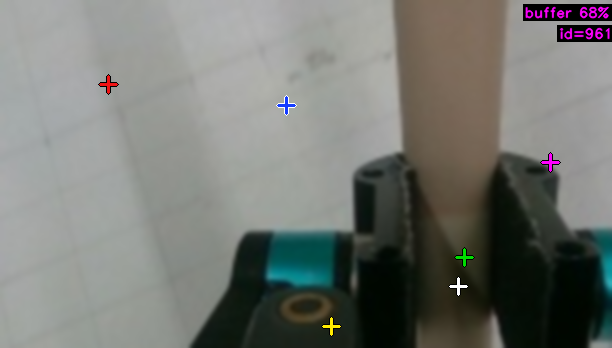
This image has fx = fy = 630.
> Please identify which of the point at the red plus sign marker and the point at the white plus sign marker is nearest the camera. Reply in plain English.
Depth-wise, of the point at the red plus sign marker and the point at the white plus sign marker, the nearer is the point at the white plus sign marker.
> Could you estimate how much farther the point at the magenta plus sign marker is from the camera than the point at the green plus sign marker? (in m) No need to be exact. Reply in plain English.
Taking the point at the green plus sign marker as the reference, the point at the magenta plus sign marker is farther away by 0.08 meters.
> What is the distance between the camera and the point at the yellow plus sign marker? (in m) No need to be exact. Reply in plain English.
Looking through the camera, the point at the yellow plus sign marker is about 0.07 meters away.
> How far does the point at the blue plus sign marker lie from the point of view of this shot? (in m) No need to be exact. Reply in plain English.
From the lens, the point at the blue plus sign marker is about 0.19 meters away.
